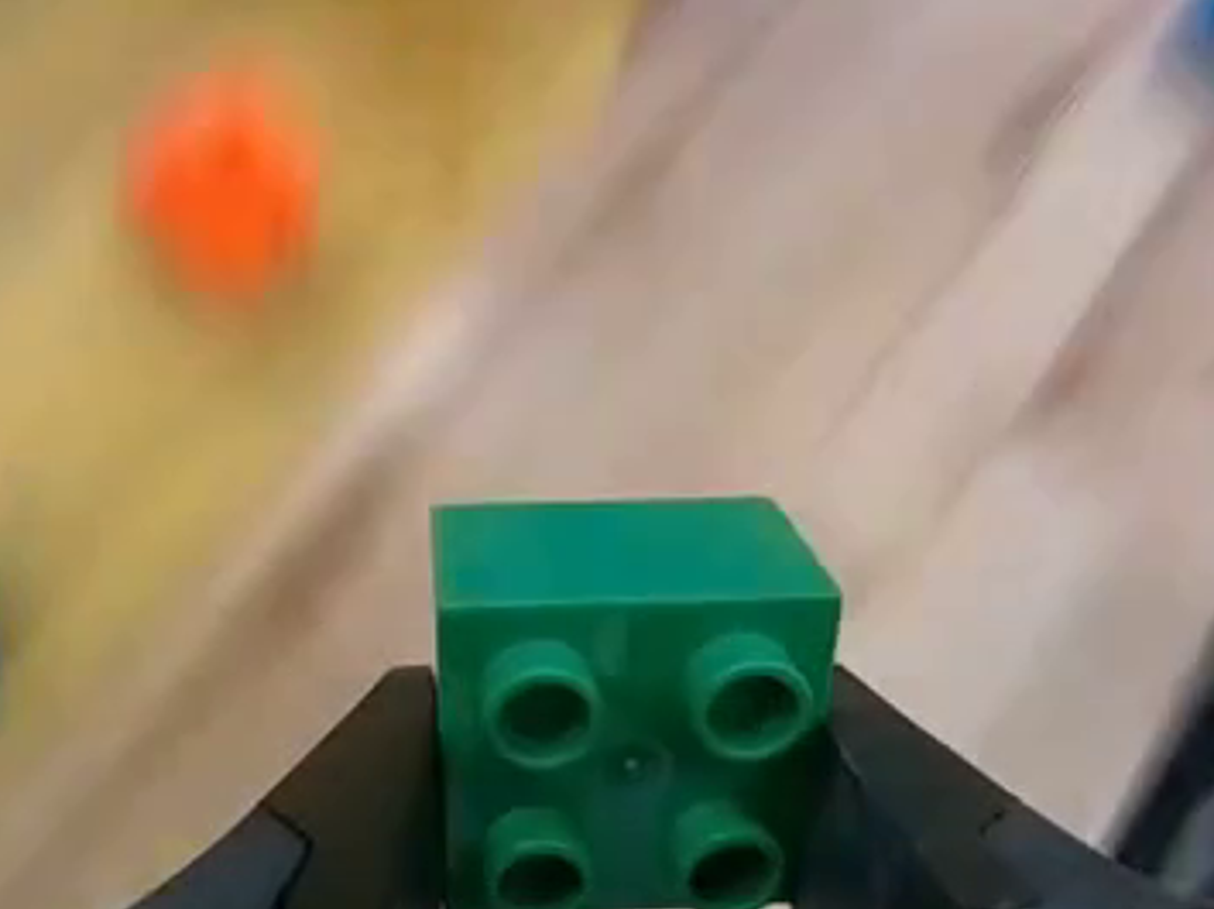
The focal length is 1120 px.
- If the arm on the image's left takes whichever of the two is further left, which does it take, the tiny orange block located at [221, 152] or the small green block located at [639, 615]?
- The tiny orange block.
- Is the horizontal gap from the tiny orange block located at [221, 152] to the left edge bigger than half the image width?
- No.
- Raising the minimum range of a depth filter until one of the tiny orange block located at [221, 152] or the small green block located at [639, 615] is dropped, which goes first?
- The small green block.
